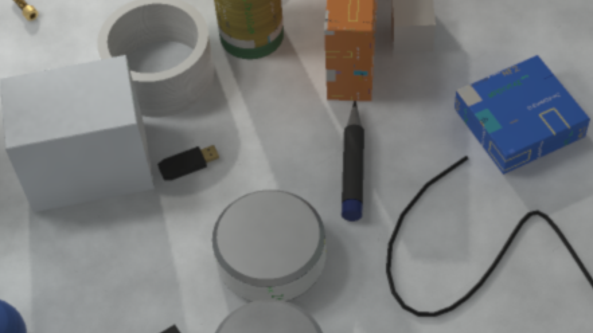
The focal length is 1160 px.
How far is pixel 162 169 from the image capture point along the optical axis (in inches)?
36.91

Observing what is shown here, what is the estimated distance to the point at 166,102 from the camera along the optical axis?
37.96 inches

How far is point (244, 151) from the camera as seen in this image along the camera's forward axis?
0.955 meters

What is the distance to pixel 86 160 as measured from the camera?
888 millimetres

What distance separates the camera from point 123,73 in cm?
89.3

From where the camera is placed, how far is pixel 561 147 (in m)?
0.940

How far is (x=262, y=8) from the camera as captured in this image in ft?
3.159

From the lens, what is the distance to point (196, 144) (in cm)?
96.1
